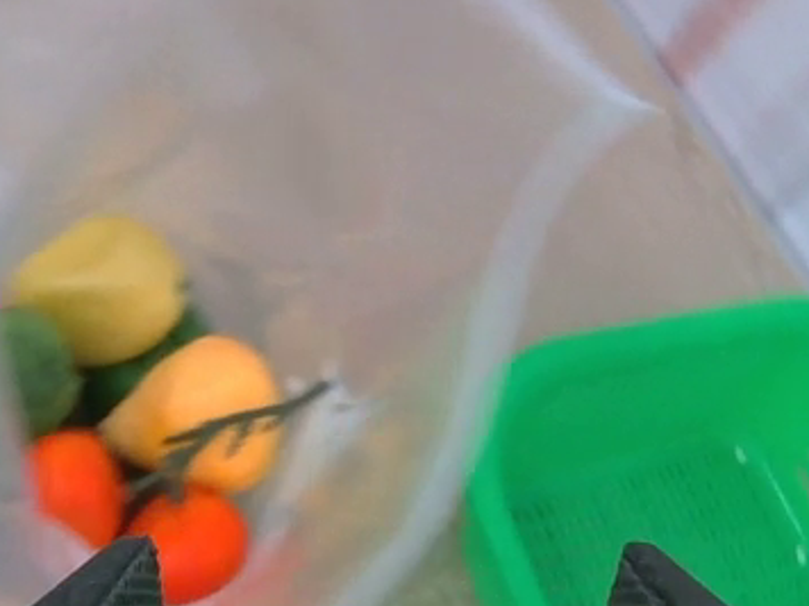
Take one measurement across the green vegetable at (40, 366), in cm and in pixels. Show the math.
Real size ≈ 2.0 cm
Endpoints: (12, 375), (71, 358)
Size in pixels = √((71 − 12)² + (375 − 358)²) = 61 px
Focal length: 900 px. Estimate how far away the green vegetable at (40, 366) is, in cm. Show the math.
Distance from the camera = focal length × real size / size in pixels = 900 × 2.0 / 61 = 29.5 cm
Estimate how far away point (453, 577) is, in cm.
41.3
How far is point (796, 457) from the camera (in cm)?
48.3
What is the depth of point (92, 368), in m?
0.340
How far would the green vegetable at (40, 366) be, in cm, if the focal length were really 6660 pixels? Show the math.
Distance from the camera = focal length × real size / size in pixels = 6660 × 2.0 / 61 = 218.4 cm
